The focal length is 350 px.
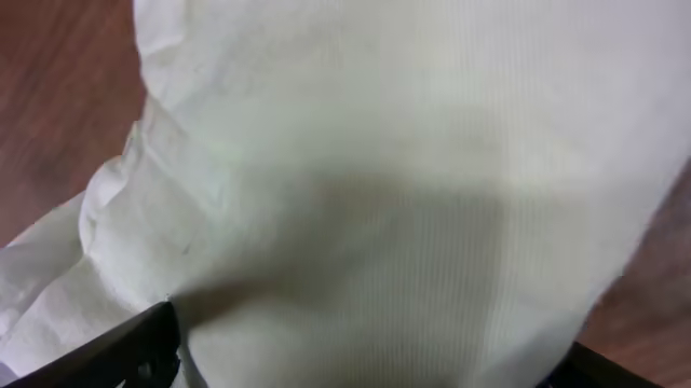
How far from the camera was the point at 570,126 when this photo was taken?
104 mm

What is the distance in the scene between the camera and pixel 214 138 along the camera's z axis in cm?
13.3

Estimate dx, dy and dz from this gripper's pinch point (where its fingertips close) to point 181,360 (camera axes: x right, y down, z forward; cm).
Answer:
(-4.5, 1.2, 0.3)

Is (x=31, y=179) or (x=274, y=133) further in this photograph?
(x=31, y=179)

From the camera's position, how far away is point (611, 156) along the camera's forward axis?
0.103 metres

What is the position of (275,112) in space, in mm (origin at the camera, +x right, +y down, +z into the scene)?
(-24, -29, 126)

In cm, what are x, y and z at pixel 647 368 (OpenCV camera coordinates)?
(9.5, 5.5, 10.8)

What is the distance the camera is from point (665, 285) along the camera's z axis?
0.344ft

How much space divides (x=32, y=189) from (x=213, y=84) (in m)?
0.153

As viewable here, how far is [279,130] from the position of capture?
12.4 cm

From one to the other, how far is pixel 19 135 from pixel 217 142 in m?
0.160

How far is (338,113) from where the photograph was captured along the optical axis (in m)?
0.119

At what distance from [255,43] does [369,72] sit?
0.153 ft

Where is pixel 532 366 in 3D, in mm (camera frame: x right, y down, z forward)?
(41, 38, 75)

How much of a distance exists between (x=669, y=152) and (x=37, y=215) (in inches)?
11.59

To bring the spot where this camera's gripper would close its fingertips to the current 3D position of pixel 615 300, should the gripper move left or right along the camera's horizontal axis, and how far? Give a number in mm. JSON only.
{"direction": "right", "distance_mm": 87}

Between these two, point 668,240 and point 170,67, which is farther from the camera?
point 170,67

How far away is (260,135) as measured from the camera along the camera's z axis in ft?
0.413

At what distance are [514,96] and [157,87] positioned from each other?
0.140 metres

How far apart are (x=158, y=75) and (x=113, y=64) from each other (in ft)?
0.149

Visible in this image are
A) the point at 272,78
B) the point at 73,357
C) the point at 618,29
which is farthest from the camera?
the point at 272,78

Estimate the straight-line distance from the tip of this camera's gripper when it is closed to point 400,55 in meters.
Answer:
0.085

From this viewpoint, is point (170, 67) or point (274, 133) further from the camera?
point (170, 67)

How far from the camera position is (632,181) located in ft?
0.339

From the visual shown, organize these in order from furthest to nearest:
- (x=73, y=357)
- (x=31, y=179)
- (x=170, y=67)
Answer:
1. (x=31, y=179)
2. (x=170, y=67)
3. (x=73, y=357)

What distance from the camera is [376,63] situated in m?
0.117

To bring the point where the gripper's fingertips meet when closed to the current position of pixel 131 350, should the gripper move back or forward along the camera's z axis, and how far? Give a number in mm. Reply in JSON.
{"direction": "back", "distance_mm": 23}
